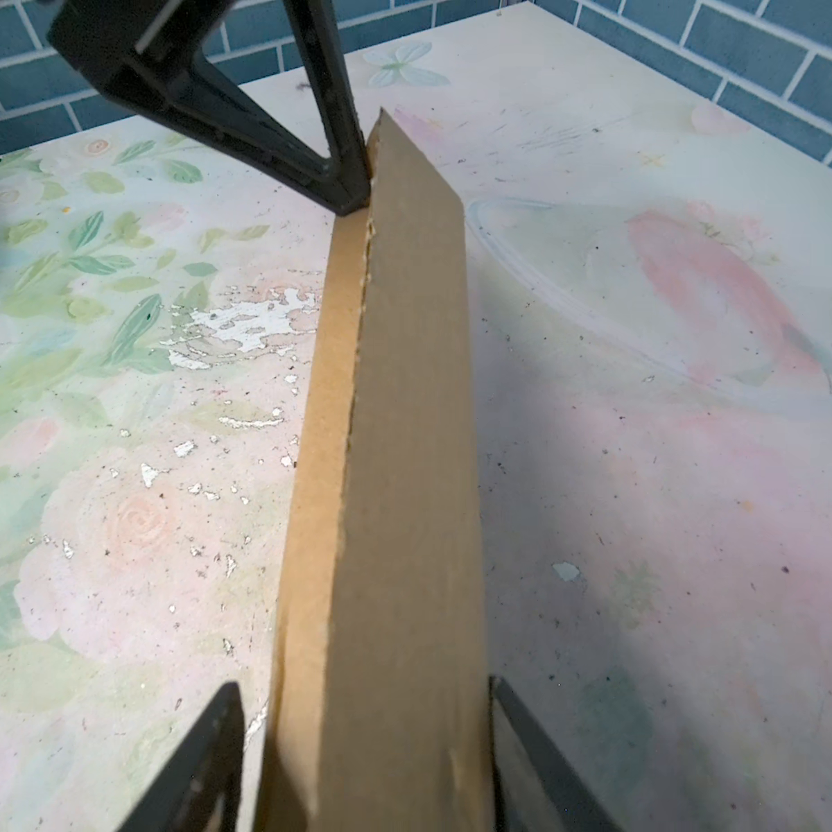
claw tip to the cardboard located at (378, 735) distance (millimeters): 24
